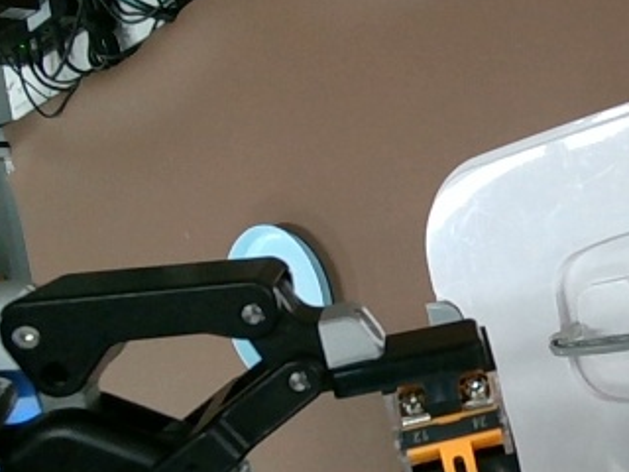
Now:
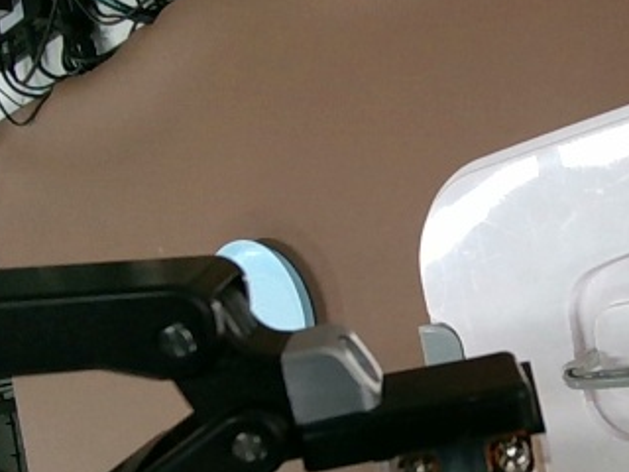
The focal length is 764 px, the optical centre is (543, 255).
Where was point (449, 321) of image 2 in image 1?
[452, 299]
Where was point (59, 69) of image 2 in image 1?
[85, 64]
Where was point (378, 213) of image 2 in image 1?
[387, 200]
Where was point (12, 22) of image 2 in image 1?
[40, 20]
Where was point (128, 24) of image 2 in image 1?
[150, 22]
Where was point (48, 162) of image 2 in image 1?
[76, 152]
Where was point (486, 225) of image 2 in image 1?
[483, 214]
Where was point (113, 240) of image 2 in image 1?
[140, 225]
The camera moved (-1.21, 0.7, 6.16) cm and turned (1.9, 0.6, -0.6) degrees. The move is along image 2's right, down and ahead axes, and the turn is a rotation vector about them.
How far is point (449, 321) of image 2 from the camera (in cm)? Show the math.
Match in image 1: (452, 299)
Lens distortion: small
Without the rotation = (452, 299) rotated by (-1.9, -0.6, 0.6) degrees = (443, 324)
Shift in x = 443 - 449 = -6 px, too small to triangulate
Depth by eye ≈ 45.0 cm
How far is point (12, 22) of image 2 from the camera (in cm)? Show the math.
Match in image 1: (40, 20)
Lens distortion: too large to triangulate
Depth by eye ≈ 99.9 cm
